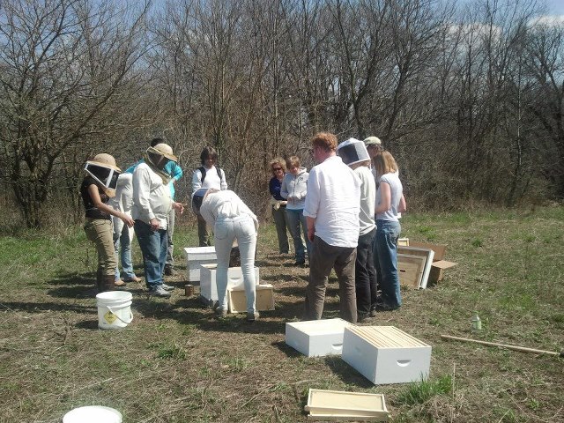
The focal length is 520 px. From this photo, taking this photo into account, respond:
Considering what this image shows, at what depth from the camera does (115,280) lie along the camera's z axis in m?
6.36

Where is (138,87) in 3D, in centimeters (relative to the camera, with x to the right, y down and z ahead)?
(-350, -303, 1265)

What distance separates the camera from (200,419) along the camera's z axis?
345 cm

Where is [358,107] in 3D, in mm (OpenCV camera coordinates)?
(2579, -3503, 17500)

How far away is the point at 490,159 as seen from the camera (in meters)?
20.4

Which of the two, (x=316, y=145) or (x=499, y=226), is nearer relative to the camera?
(x=316, y=145)

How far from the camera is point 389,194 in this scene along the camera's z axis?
18.6 feet

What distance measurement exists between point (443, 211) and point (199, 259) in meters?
12.5

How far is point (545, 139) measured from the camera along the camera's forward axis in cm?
2414

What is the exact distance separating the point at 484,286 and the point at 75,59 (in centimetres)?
977

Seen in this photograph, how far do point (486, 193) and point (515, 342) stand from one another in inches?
638

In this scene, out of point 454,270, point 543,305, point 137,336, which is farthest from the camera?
point 454,270

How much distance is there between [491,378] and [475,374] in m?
0.14

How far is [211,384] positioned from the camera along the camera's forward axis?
3930 millimetres

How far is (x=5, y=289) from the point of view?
680 centimetres

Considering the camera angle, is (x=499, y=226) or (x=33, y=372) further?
(x=499, y=226)

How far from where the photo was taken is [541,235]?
36.9ft

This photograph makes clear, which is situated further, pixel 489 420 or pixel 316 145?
pixel 316 145

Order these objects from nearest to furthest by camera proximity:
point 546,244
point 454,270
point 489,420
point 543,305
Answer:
point 489,420, point 543,305, point 454,270, point 546,244

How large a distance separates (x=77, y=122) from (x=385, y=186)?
27.3 ft

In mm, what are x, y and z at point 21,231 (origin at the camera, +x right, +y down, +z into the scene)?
(-5742, 437, 11406)

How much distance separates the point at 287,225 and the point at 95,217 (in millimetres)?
3379

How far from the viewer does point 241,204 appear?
5211mm
